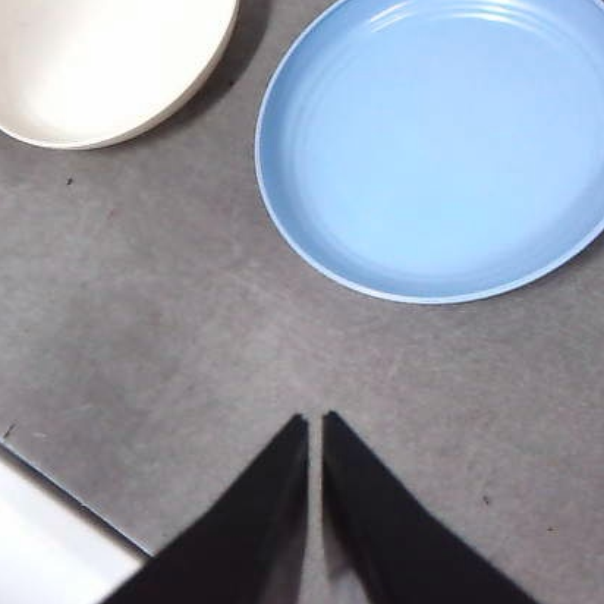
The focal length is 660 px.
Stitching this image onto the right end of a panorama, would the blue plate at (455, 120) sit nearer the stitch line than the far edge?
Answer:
no
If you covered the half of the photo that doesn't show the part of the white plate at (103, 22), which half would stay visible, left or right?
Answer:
left
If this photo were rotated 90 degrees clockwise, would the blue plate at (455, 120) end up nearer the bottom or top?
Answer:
bottom
